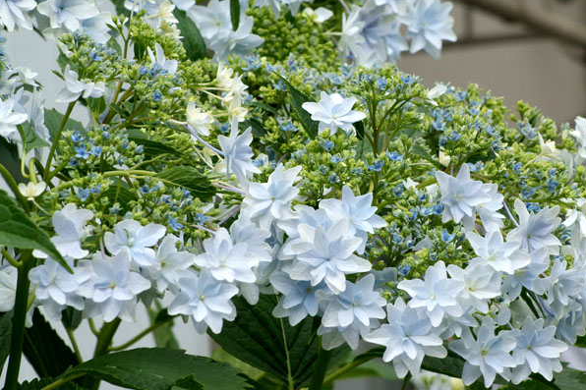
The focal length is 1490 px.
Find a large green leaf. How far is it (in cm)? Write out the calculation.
Position in the image: (167, 374)
Edge pixels: (69, 370), (244, 384)
Span in the image = √((244 − 69)² + (384 − 370)²) = 176 px
True span ≈ 9.0 cm
Distance = focal length × true span / span in the image = 1490 × 9.0 / 176 = 76.2 cm
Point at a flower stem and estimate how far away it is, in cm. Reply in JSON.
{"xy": [15, 340], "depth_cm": 75.0}
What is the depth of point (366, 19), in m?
0.978
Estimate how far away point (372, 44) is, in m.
0.983
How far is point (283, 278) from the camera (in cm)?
73.1
